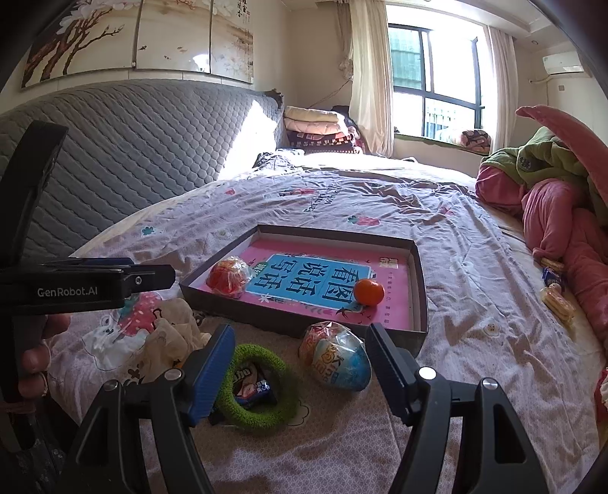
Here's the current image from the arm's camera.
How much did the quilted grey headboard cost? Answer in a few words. Can't tell from the photo.
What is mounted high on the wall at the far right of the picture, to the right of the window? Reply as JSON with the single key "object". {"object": "white air conditioner"}
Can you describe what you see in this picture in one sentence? A black two-fingered gripper is held over a bed with a patterned sheet, where a shallow pink tray with Chinese characters and several small colourful items are laid out in a sunlit bedroom.
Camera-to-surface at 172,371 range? ~73 mm
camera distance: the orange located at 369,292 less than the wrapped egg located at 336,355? no
